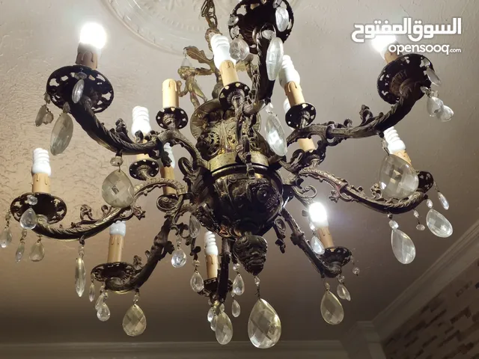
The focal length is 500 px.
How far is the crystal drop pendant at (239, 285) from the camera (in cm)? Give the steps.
Edge pixels: (238, 273), (238, 295)
Real span: about 4.4 cm
Span in the image = 295 - 273 = 22 px
Depth = focal length * real span / span in the image = 500 * 4.4 / 22 = 100.0 cm
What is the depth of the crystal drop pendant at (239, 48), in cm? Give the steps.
Edge pixels: (239, 38), (239, 61)
Real span: about 3.0 cm
Span in the image = 61 - 38 = 23 px
Depth = focal length * real span / span in the image = 500 * 3.0 / 23 = 65.2 cm
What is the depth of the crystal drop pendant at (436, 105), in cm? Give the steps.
Edge pixels: (433, 95), (433, 116)
Real span: about 3.2 cm
Span in the image = 116 - 95 = 21 px
Depth = focal length * real span / span in the image = 500 * 3.2 / 21 = 76.2 cm
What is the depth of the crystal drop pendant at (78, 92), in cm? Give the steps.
Edge pixels: (80, 79), (75, 103)
Real span: about 3.3 cm
Span in the image = sqrt((80 - 75)^2 + (103 - 79)^2) = 25 px
Depth = focal length * real span / span in the image = 500 * 3.3 / 25 = 66.0 cm
